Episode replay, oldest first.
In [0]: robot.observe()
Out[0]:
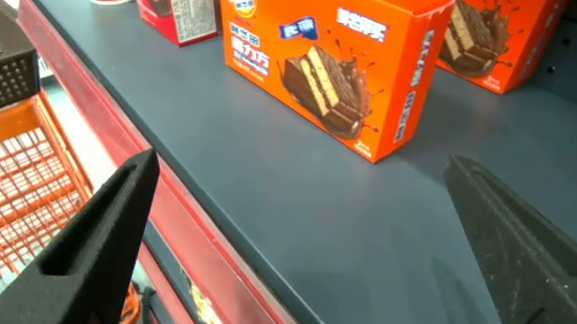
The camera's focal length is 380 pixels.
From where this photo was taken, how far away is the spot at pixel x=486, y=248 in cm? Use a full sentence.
Seen from the camera, the spot at pixel x=486, y=248 lies at a depth of 10.1 centimetres.
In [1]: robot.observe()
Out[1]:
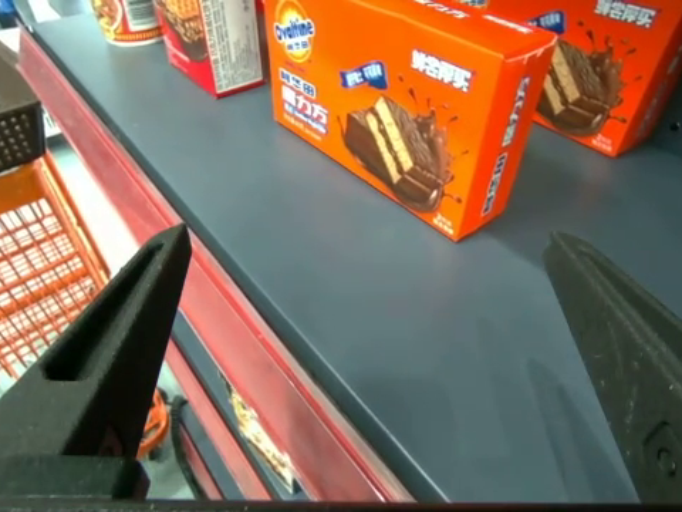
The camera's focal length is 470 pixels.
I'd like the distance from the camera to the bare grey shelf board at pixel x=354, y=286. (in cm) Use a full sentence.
Relative to the camera, the bare grey shelf board at pixel x=354, y=286 sits at a depth of 22.2 centimetres.
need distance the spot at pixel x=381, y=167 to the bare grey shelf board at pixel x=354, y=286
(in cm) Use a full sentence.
The estimated distance from the bare grey shelf board at pixel x=354, y=286 to the spot at pixel x=381, y=167 is 7.4 centimetres.
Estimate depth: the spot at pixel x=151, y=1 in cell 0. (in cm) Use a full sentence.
Looking through the camera, the spot at pixel x=151, y=1 in cell 0 is about 35.6 centimetres away.
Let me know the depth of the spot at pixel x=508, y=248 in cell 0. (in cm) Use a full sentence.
The distance from the camera to the spot at pixel x=508, y=248 in cell 0 is 9.1 centimetres.
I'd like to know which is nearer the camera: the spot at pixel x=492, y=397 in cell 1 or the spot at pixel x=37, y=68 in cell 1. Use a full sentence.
Out of the spot at pixel x=492, y=397 in cell 1 and the spot at pixel x=37, y=68 in cell 1, closest to the camera is the spot at pixel x=492, y=397 in cell 1.
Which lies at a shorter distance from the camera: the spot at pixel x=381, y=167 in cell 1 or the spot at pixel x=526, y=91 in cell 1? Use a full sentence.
Comparing how far the spot at pixel x=381, y=167 in cell 1 and the spot at pixel x=526, y=91 in cell 1 are from the camera, the nearer is the spot at pixel x=526, y=91 in cell 1.
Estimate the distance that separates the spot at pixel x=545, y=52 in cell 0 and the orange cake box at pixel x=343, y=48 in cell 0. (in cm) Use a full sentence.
The spot at pixel x=545, y=52 in cell 0 and the orange cake box at pixel x=343, y=48 in cell 0 are 18.1 centimetres apart.
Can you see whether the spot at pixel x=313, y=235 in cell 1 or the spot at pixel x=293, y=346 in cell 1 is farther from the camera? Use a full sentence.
Comparing the spot at pixel x=313, y=235 in cell 1 with the spot at pixel x=293, y=346 in cell 1, the object at greater depth is the spot at pixel x=313, y=235 in cell 1.
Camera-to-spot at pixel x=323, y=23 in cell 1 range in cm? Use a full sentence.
The distance from the camera to the spot at pixel x=323, y=23 in cell 1 is 23.9 centimetres.
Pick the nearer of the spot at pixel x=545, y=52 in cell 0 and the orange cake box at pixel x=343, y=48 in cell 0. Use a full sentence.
Looking at the spot at pixel x=545, y=52 in cell 0 and the orange cake box at pixel x=343, y=48 in cell 0, what sits nearer the lens is the orange cake box at pixel x=343, y=48 in cell 0.
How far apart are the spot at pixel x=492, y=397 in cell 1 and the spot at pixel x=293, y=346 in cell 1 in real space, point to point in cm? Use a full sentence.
Going straight from the spot at pixel x=492, y=397 in cell 1 to the spot at pixel x=293, y=346 in cell 1 covers 8.6 centimetres.
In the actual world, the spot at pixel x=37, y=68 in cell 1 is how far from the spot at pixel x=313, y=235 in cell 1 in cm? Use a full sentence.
The spot at pixel x=37, y=68 in cell 1 and the spot at pixel x=313, y=235 in cell 1 sit about 37.2 centimetres from each other.
